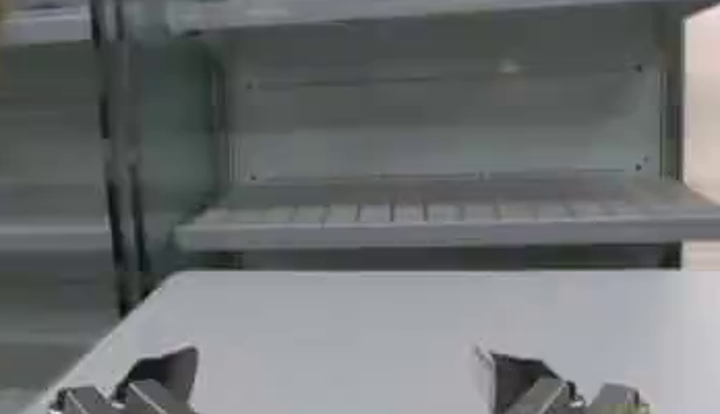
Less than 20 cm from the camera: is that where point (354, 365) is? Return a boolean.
false
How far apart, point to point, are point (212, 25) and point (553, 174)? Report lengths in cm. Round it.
75 cm
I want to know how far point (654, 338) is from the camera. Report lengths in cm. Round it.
50 cm
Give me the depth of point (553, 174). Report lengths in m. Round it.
1.42 m
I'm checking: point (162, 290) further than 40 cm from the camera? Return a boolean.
true
